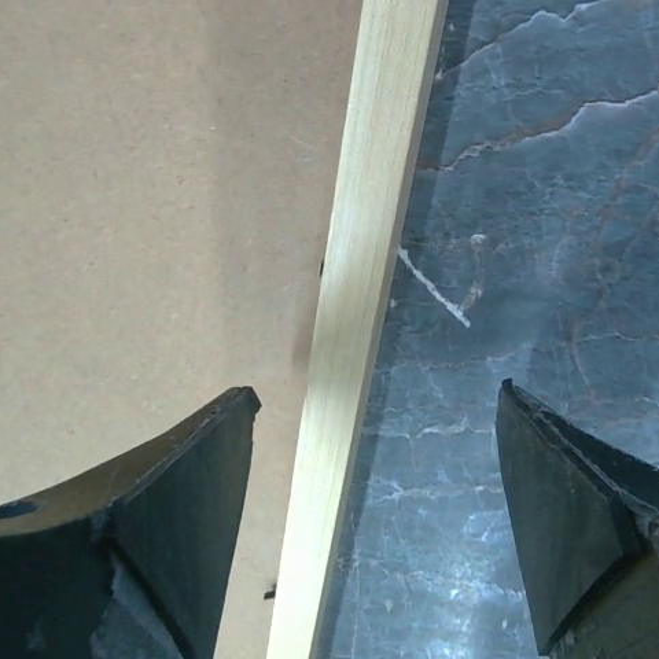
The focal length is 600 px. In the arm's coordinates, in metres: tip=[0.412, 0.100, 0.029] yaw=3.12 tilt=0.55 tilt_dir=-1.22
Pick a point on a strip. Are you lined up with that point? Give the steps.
Strip: pixel (405, 55)
Where the gripper would land: (391, 363)
Offset right in the picture ≈ 0.006 m
Offset up in the picture ≈ 0.079 m
Picture right, in the arm's axes = (cos(yaw), sin(yaw)) = (cos(3.12), sin(3.12)) = (-1.000, 0.022)
Picture up, in the arm's axes = (-sin(yaw), cos(yaw)) = (-0.022, -1.000)
Move = offset right × picture right + offset up × picture up = 0.006 × (-1.000, 0.022) + 0.079 × (-0.022, -1.000) = (-0.008, -0.079) m
New position = tip + move = (0.412, 0.100) + (-0.008, -0.079) = (0.404, 0.021) m
Distance to move = √((-0.008)² + (-0.079)²) = 0.079 m
Lined up (within 0.02 m)? 0.079 ≥ 0.02, so no
